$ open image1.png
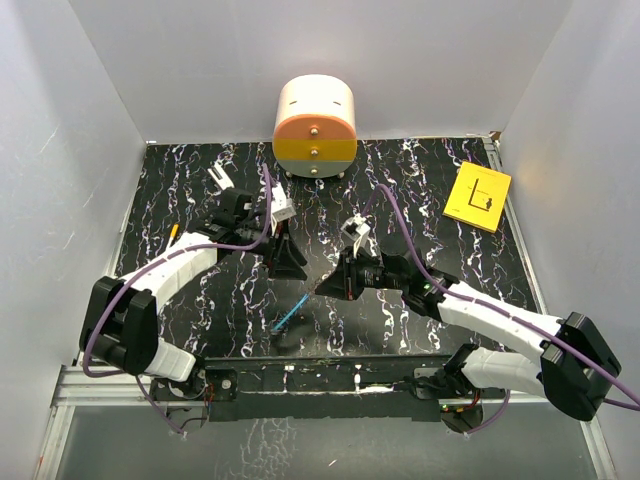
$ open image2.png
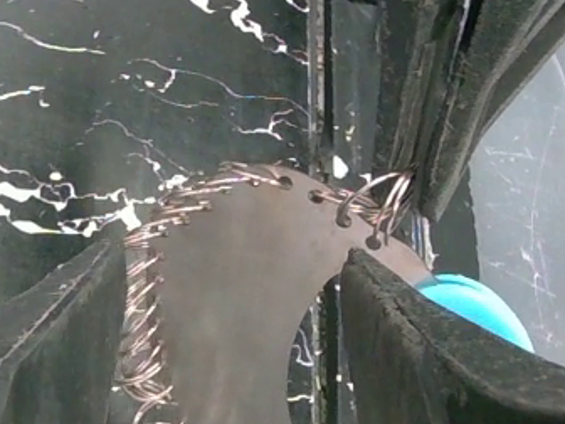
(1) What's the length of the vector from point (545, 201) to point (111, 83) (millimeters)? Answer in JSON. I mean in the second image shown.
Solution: {"result_mm": 347}
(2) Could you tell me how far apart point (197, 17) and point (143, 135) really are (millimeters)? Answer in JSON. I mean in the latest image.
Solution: {"result_mm": 83}
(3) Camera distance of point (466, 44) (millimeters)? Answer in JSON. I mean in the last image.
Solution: {"result_mm": 151}
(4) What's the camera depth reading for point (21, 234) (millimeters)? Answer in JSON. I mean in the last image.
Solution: {"result_mm": 276}
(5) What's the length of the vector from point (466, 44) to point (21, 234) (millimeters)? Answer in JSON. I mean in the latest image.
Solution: {"result_mm": 203}
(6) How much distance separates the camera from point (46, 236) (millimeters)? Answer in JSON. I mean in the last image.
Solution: {"result_mm": 282}
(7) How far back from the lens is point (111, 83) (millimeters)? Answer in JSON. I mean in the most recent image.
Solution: {"result_mm": 320}
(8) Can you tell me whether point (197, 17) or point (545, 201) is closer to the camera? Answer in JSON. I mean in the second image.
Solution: {"result": "point (197, 17)"}
